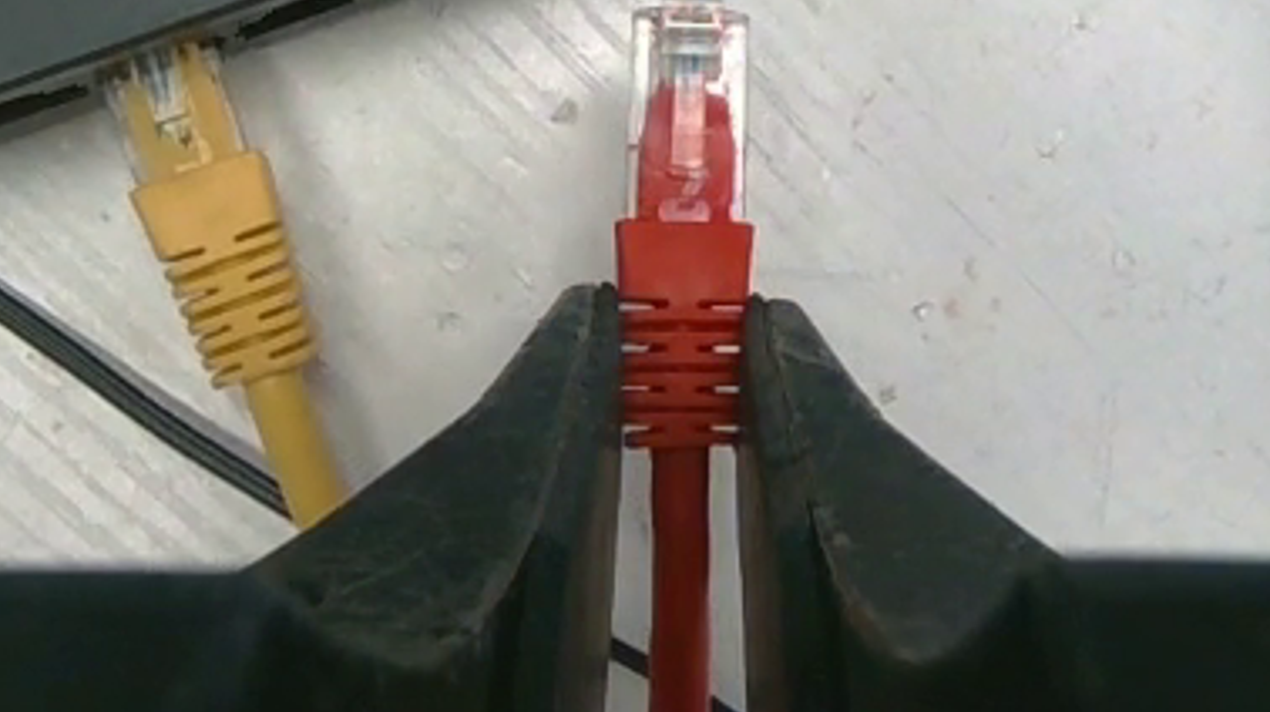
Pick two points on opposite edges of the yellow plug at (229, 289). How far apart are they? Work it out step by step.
Actual size ~ 1.2 cm
Opposite edges: (178, 311), (292, 263)
Apparent size = sqrt((292 - 178)**2 + (311 - 263)**2) = 124 px
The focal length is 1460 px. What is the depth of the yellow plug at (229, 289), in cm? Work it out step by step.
Depth = focal length * actual size / apparent size = 1460 * 1.2 / 124 = 14.1 cm
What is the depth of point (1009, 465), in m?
0.177
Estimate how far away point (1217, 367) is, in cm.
18.4
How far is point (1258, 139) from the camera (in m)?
0.187
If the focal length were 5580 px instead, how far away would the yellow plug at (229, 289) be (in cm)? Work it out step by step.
Depth = focal length * actual size / apparent size = 5580 * 1.2 / 124 = 54.0 cm
